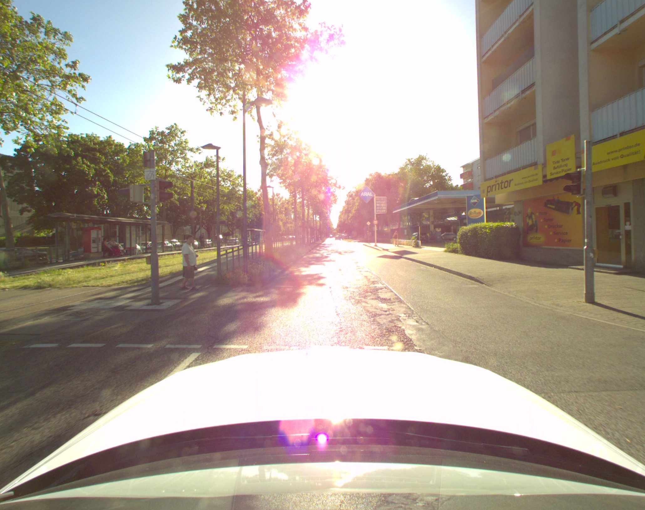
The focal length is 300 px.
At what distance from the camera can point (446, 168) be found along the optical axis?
65.6 m

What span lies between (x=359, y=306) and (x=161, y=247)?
80.5 ft

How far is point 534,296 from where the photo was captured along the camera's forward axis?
7494mm

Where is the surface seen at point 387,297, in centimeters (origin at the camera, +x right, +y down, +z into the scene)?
(159, 101, 742)

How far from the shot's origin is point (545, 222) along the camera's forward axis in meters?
13.1

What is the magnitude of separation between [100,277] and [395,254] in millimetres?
18611

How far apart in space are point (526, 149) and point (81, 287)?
53.7ft

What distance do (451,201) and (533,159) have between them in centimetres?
2310

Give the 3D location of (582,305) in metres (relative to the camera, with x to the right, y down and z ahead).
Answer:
(5.47, 1.04, 6.40)

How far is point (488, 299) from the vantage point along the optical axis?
23.5 feet

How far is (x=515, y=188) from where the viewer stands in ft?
40.3

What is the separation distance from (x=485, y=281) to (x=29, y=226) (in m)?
56.8

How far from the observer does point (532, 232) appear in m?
13.9

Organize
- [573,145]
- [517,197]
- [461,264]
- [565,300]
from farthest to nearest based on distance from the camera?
[517,197] > [461,264] > [573,145] > [565,300]

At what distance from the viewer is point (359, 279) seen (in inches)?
412

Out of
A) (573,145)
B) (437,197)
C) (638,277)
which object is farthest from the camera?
(437,197)

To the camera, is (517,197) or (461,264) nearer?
(461,264)

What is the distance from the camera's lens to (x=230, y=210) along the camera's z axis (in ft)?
253

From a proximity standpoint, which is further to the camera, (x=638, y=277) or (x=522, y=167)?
(x=522, y=167)

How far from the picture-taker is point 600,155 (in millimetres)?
8473

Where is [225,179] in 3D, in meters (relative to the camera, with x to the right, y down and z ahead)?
(-12.18, -9.42, 37.81)

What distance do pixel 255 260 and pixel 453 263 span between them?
350 inches

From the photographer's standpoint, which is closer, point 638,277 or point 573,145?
point 638,277
